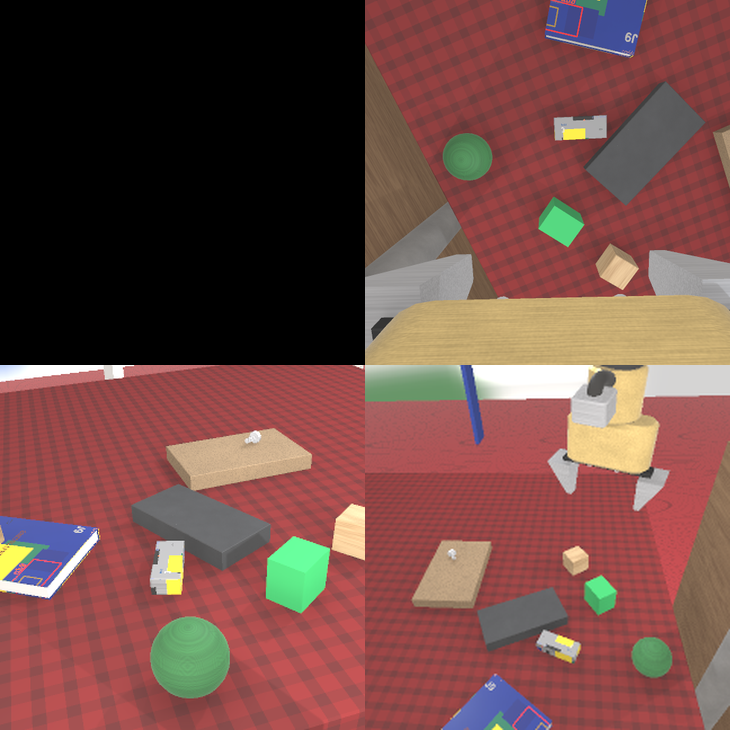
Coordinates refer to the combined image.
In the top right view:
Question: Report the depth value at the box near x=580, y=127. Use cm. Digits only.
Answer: 40.8

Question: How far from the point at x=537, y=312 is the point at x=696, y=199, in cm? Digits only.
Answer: 45.7

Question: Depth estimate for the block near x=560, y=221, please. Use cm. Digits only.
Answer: 40.8

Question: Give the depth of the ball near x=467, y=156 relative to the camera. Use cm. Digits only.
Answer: 37.3

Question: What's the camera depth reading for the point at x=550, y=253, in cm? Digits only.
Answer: 47.3

